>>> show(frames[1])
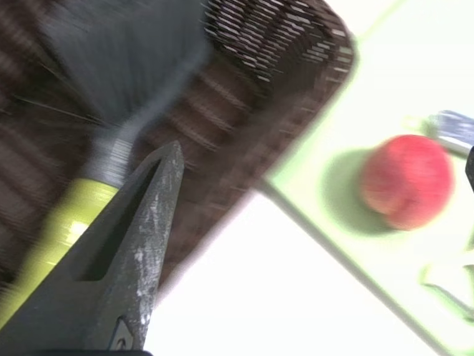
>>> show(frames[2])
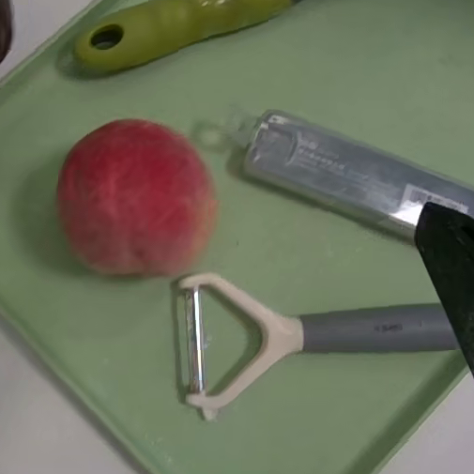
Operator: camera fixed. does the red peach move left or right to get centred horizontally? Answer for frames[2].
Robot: Right.
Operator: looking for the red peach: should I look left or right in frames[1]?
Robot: Right.
